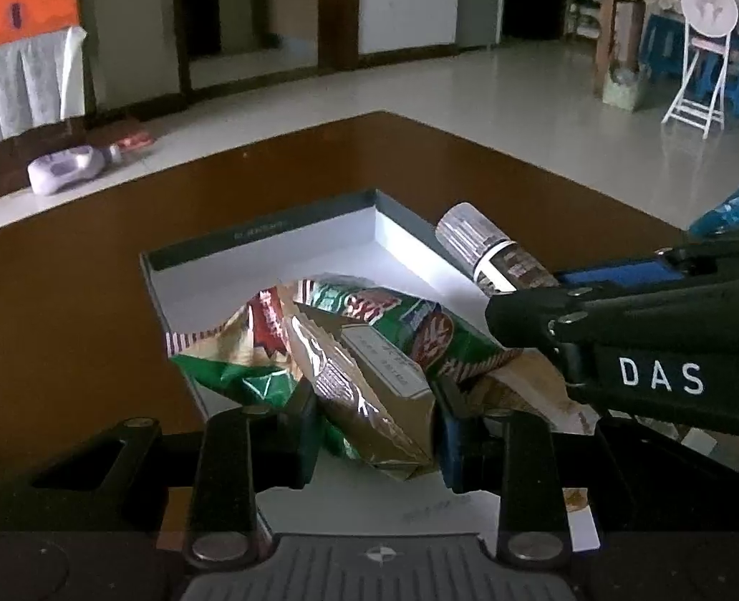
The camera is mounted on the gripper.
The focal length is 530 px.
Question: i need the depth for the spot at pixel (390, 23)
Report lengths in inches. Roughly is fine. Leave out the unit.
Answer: 109

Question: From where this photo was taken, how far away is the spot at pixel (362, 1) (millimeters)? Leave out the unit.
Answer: 2582

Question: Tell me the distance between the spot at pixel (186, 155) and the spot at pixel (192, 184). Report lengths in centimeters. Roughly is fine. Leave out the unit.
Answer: 142

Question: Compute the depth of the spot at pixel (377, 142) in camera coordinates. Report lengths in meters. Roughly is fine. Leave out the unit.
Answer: 0.55

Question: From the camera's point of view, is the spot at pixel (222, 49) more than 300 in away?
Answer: No.

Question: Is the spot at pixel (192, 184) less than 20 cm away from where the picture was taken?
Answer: No.

